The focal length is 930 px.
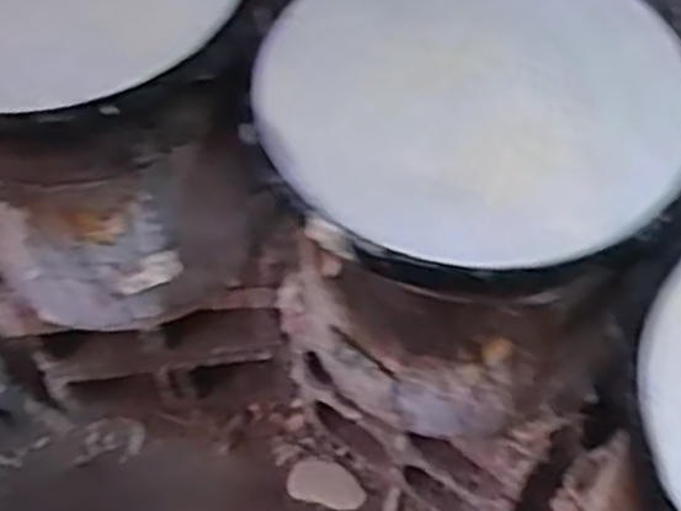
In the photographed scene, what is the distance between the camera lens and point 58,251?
1028 millimetres

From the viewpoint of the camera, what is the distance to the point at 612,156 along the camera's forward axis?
2.568ft

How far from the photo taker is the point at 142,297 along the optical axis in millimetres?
1121

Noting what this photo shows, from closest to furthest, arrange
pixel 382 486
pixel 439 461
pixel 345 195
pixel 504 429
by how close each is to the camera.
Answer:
pixel 345 195
pixel 504 429
pixel 439 461
pixel 382 486

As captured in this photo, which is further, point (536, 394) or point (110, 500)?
point (110, 500)

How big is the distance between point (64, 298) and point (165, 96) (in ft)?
1.25

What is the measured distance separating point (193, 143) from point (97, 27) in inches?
6.03

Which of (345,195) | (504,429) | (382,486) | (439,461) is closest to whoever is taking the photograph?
(345,195)

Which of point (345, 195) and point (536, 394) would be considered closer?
point (345, 195)

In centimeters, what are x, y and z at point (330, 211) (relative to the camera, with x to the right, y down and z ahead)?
(-0.9, -3.8, 81.3)

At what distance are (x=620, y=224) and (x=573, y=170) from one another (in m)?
0.06

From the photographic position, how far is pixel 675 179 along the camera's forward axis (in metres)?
0.78

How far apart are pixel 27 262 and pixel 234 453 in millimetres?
697

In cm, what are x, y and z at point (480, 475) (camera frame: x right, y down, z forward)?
(20.6, 32.5, 134.5)

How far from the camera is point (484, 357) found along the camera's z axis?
0.90m

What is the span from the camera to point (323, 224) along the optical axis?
772 millimetres

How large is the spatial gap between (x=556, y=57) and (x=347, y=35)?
0.19m

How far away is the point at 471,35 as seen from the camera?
0.86 metres

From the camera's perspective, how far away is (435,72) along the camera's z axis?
2.773 feet

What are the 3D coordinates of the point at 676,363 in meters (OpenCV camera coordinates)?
(0.245, 0.080, 0.672)

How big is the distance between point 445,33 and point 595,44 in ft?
0.44

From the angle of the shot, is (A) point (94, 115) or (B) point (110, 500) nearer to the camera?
(A) point (94, 115)

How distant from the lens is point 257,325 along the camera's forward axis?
147.1 centimetres
